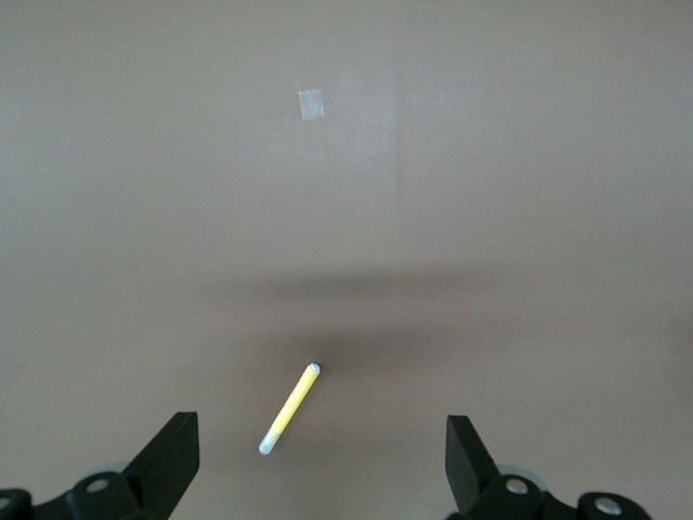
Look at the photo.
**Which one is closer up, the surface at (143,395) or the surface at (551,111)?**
surface at (551,111)

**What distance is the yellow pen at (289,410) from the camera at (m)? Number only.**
0.502

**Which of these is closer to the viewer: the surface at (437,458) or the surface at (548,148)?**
surface at (548,148)

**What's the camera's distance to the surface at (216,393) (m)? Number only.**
0.512

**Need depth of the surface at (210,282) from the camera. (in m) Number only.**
0.488

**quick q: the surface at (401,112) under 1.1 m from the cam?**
yes

